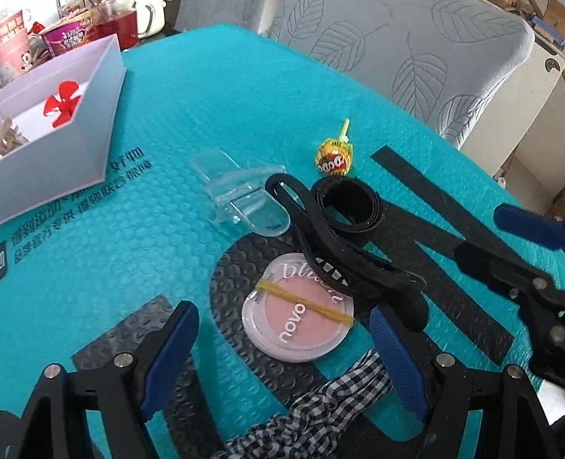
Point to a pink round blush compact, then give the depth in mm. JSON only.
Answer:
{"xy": [298, 313], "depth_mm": 120}

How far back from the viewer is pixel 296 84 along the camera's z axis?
0.812 feet

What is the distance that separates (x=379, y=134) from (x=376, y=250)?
0.115m

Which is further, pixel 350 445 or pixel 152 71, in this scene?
pixel 152 71

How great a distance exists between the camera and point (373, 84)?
35.6 cm

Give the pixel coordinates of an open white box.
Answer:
(37,164)

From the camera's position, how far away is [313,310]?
12.1 cm

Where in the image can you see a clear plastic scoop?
(239, 194)

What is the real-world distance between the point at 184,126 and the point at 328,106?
0.130 metres

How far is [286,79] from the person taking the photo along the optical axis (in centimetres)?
25.2

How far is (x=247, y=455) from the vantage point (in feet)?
0.236

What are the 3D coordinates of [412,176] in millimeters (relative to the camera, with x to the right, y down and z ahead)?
(101, -41, 191)

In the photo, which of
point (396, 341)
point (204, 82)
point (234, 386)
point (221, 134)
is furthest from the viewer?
point (204, 82)

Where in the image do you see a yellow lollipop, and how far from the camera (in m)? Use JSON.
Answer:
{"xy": [333, 157], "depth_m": 0.166}

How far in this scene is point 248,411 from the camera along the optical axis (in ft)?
0.339

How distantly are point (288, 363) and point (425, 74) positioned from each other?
1.318 ft

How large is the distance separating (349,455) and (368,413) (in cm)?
2.4

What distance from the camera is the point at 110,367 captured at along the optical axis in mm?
65

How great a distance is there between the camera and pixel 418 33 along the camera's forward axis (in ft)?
0.937

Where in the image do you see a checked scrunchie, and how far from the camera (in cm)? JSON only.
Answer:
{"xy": [296, 431], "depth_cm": 8.3}

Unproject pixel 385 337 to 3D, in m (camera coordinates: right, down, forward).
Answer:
(0.040, 0.042, 0.094)

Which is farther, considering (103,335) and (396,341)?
(103,335)

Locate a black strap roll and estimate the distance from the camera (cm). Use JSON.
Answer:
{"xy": [349, 203], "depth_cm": 15.8}
